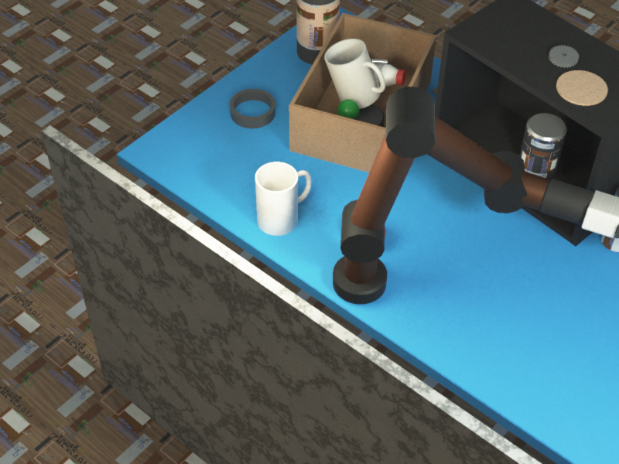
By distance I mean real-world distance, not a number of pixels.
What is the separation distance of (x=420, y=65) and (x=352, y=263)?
1.619ft

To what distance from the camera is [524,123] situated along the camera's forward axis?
6.953 feet

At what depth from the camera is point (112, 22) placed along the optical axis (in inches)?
132.89

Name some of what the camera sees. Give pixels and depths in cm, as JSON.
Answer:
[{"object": "gear", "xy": [563, 56], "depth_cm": 183.3}, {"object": "mug", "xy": [279, 204], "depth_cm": 187.5}]

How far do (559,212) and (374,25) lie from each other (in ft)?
2.059

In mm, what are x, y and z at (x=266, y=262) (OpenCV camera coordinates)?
(-78, 55, 1922)

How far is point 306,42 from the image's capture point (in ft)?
7.268

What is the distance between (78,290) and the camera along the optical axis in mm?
2669

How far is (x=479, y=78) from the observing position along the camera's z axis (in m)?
2.054

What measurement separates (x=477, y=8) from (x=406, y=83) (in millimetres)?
1340

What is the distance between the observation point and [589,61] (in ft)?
6.029

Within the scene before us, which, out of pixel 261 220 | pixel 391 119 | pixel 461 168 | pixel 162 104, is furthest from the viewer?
pixel 162 104

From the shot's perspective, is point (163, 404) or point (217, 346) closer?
point (217, 346)

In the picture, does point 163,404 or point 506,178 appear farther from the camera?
point 163,404

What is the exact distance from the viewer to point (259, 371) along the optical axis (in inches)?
73.48

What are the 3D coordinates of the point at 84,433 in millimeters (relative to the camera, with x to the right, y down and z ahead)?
(-509, 456, 2401)

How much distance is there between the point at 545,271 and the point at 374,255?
347 millimetres

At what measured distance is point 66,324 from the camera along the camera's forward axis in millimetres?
2600
